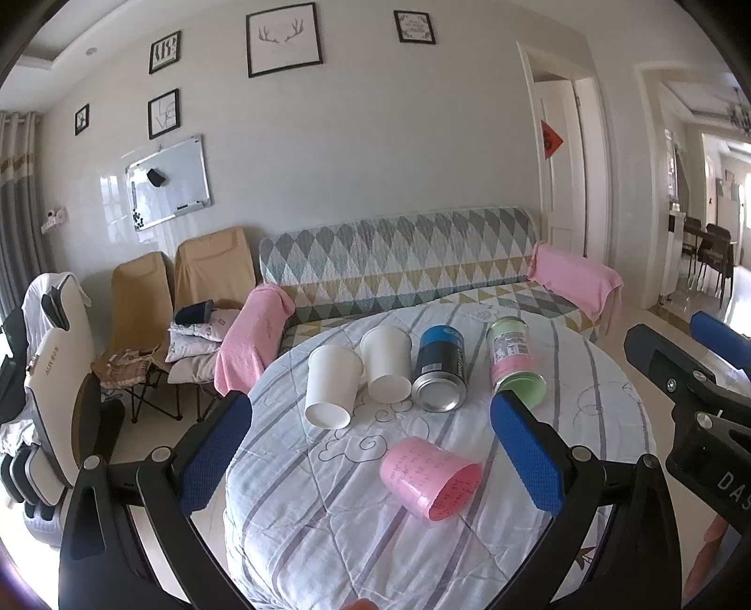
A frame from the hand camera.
Would the blue-black can at (439, 388) need a longer hook than the pink cup at (434, 481) to pull it in to the camera? Yes
If this scene were split into depth-ordered layers for compositing, would the layer for the green-and-pink can at (512, 359) sit below the layer for the pink cup at (434, 481)? Yes
